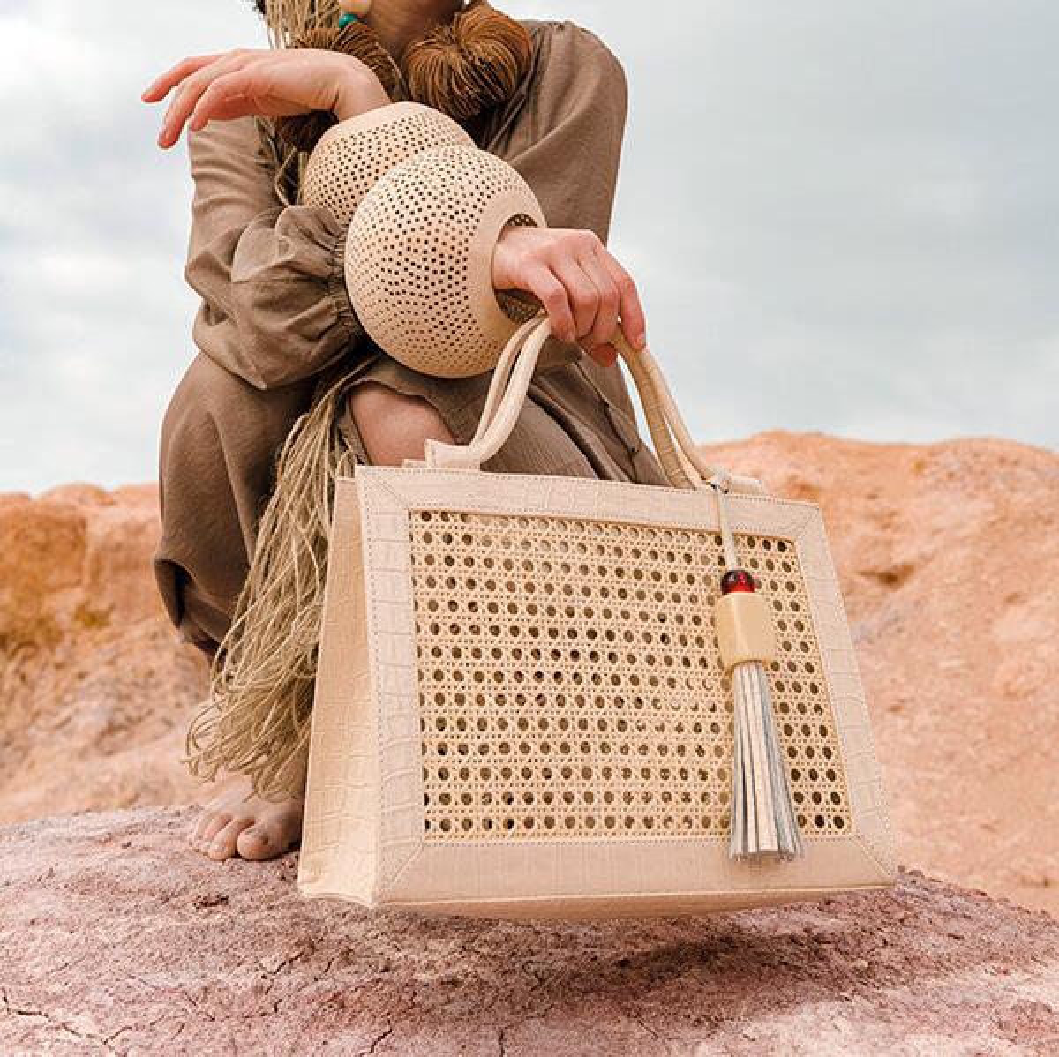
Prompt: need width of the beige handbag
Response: Around 1.2 ft across.

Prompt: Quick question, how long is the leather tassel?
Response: It's about 0.8 ft long.

